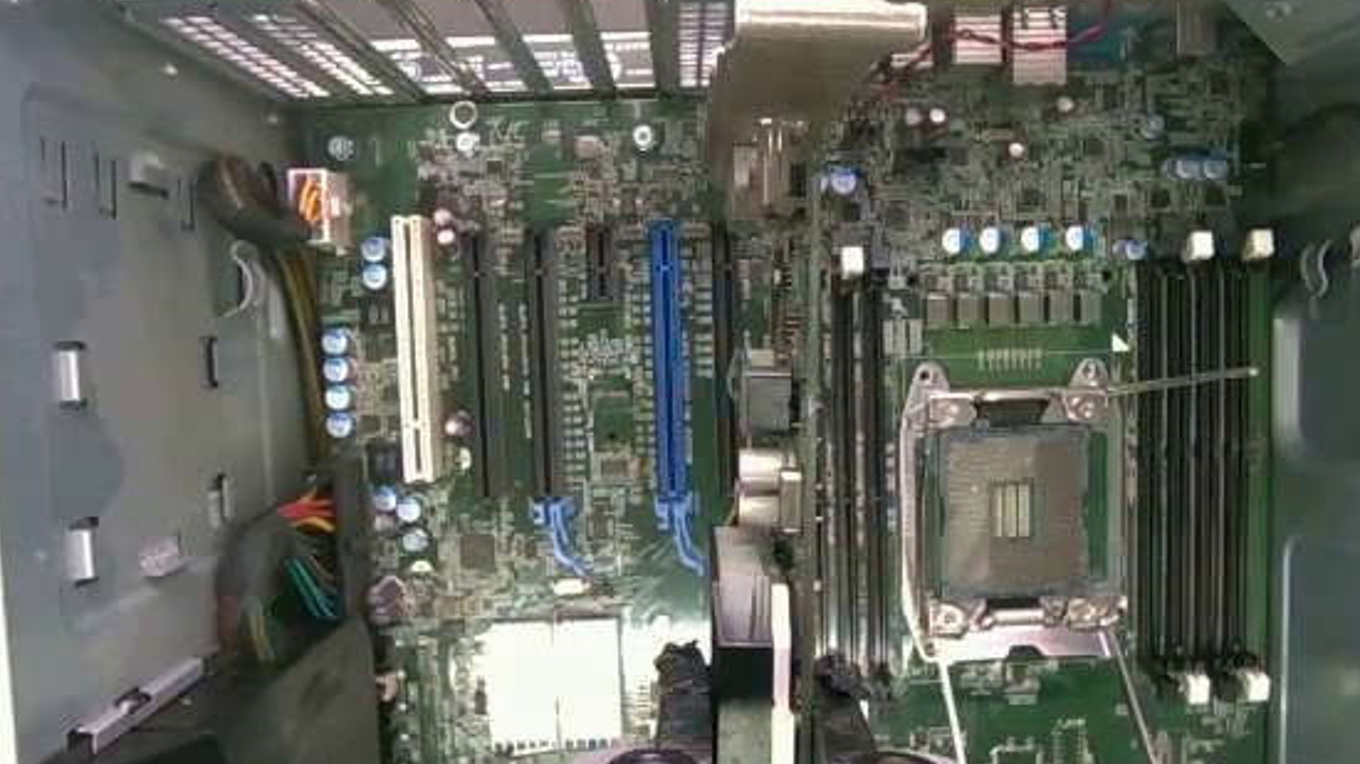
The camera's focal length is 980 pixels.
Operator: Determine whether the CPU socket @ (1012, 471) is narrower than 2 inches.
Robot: nope
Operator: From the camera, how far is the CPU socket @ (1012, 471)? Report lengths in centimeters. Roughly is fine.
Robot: That's 33 centimeters.
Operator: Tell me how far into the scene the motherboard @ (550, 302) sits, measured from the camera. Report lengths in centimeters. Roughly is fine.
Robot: 32 centimeters or so.
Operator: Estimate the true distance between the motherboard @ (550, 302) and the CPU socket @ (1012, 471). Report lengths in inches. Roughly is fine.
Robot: Somewhere around 7 inches.
